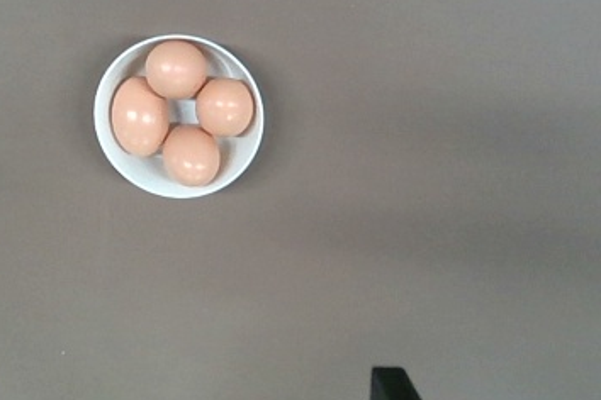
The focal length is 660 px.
Can you confirm whether the orange-brown egg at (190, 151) is narrower than 7 cm?
Yes
Along the camera's axes, how far is it from the orange-brown egg at (190, 151) to the bowl at (145, 173) in each of left/right, up/down and forward/back? Use centimeters. Positive means right and up and forward.
(-4, -2, +2)
